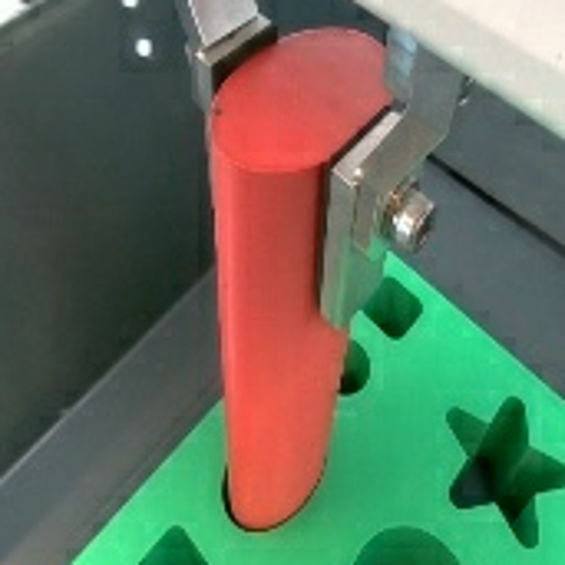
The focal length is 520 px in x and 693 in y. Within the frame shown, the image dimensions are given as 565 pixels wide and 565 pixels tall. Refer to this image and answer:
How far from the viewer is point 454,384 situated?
0.249 metres

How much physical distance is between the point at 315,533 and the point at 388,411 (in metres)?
0.057

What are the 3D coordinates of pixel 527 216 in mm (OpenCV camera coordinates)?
(172, -35, 370)

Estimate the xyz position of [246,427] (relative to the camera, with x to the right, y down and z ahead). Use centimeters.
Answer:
(-1.2, 3.6, 16.8)

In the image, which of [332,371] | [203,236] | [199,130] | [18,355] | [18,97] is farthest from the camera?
[203,236]

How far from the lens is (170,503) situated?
0.220 m

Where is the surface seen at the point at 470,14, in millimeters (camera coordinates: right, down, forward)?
(27, -28, 76)

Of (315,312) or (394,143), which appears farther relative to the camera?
(315,312)

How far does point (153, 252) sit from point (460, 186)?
0.753 feet

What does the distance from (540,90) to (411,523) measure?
173 millimetres

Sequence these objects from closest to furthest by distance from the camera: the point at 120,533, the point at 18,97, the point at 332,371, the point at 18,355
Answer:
the point at 332,371 → the point at 120,533 → the point at 18,97 → the point at 18,355

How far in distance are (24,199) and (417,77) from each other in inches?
8.36

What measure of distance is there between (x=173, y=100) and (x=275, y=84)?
190 millimetres

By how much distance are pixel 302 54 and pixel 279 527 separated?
5.76 inches

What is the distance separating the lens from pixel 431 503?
22.0cm

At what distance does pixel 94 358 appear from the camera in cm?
30.2

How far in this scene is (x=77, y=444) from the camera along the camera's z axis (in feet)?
0.938

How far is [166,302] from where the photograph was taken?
33.2cm

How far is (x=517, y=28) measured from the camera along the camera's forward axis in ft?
0.239

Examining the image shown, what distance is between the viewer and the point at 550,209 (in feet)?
1.189

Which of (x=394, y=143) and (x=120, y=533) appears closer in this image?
(x=394, y=143)

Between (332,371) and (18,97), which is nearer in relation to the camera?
(332,371)

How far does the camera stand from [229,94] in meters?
0.123
